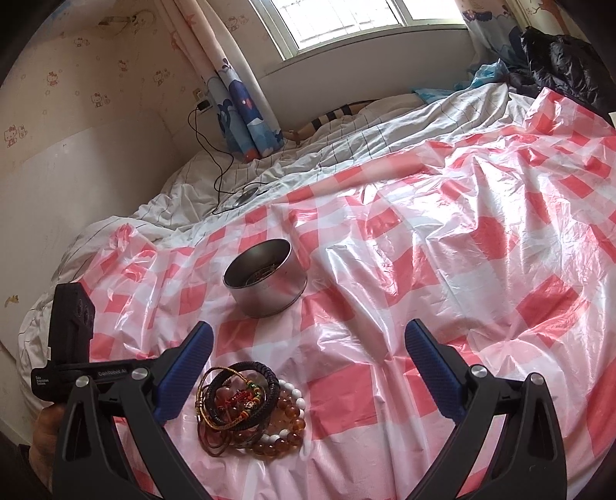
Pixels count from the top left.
From the image, the width of the small metal cup at (266, 278) is estimated at 3.5 inches.
The estimated depth of the red-and-white checked plastic sheet at (486, 237) from the camera is 7.8 inches.
